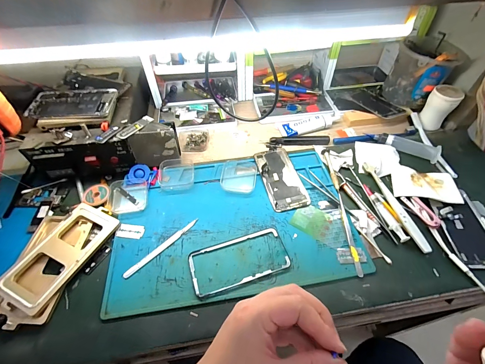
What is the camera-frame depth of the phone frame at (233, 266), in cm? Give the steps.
Opposite edges: (191, 279), (286, 248)
Actual size parallel to the image plane ≈ 14.7 cm
Size in pixels = √((286 - 191)² + (279 - 248)²) = 100 px
Focal length ≈ 250 px
Depth = focal length · actual size / size in pixels = 250 · 14.7 / 100 = 36.8 cm
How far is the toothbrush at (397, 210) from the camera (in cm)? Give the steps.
Opposite edges: (364, 162), (429, 253)
Actual size parallel to the image plane ≈ 18.9 cm
Size in pixels = √((429 - 364)² + (253 - 162)²) = 112 px
Depth = focal length · actual size / size in pixels = 250 · 18.9 / 112 = 42.2 cm
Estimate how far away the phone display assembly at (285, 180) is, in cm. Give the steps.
Opposite edges: (272, 150), (294, 209)
Actual size parallel to the image plane ≈ 11.5 cm
Size in pixels = √((294 - 272)² + (209 - 150)²) = 63 px
Depth = focal length · actual size / size in pixels = 250 · 11.5 / 63 = 45.6 cm
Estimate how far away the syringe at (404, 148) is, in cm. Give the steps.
Opposite edges: (372, 137), (441, 153)
Actual size parallel to the image plane ≈ 14.3 cm
Size in pixels = √((441 - 372)² + (153 - 137)²) = 71 px
Depth = focal length · actual size / size in pixels = 250 · 14.3 / 71 = 50.4 cm
